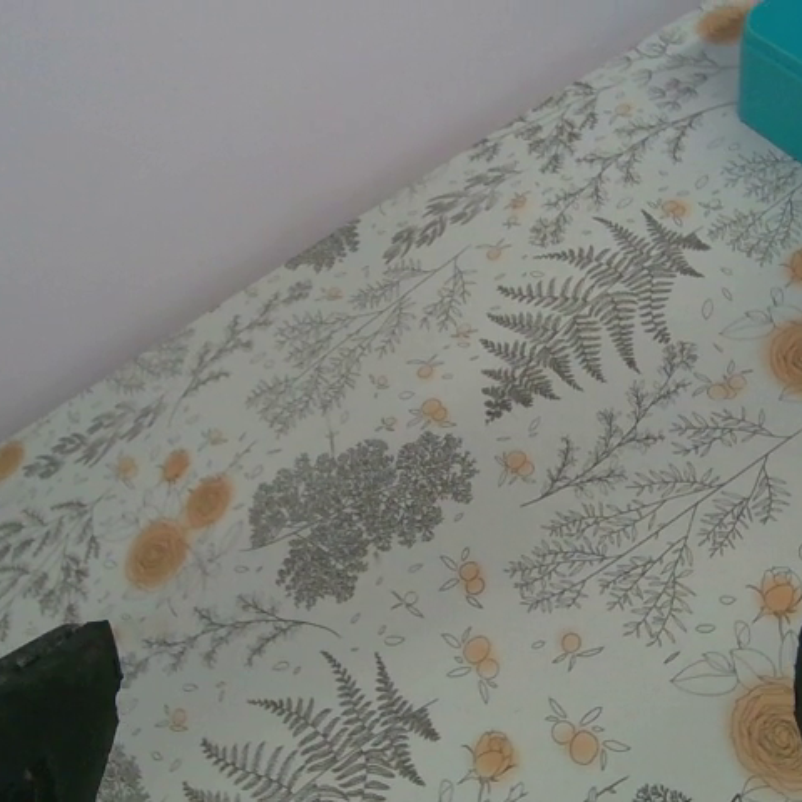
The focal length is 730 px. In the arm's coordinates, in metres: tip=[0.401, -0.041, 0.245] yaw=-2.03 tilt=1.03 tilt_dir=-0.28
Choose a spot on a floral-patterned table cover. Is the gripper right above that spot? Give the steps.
Floral-patterned table cover: at (610, 418)
Spot straight below the gripper: (628, 789)
Offset right in the image: about 0.014 m (as if seen from straight overhead; perspective puts the point's pixel left of the landing spot)
Offset up in the image: about 0.165 m
Image right, in the arm's axes = (cos(yaw), sin(yaw)) = (cos(-2.03), sin(-2.03)) = (-0.443, -0.896)
Image up, in the arm's axes = (-sin(yaw), cos(yaw)) = (0.896, -0.443)
Move = offset right * image right + offset up * image up = 0.014 * (-0.443, -0.896) + 0.165 * (0.896, -0.443) = (0.142, -0.086) m
New position = tip + move = (0.401, -0.041) + (0.142, -0.086) = (0.543, -0.127) m
Distance to move = sqrt(0.142^2 + (-0.086)^2) = 0.166 m
Lined up (within 0.02 m)? 0.166 >= 0.02, so no
